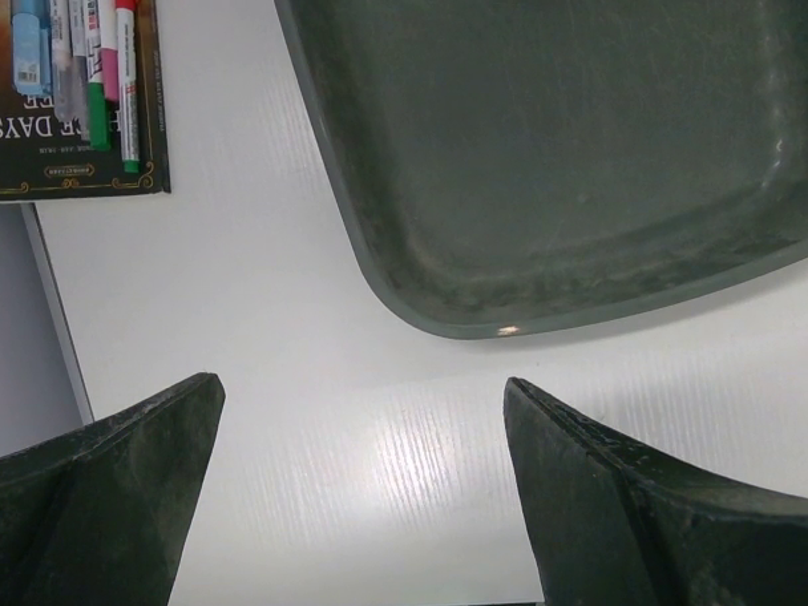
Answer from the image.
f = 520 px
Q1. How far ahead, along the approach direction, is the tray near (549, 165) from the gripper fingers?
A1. 0.187 m.

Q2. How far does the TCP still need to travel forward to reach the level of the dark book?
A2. 0.238 m.

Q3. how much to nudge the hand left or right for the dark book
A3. 0.256 m left.

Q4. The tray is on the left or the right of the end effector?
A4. Right.

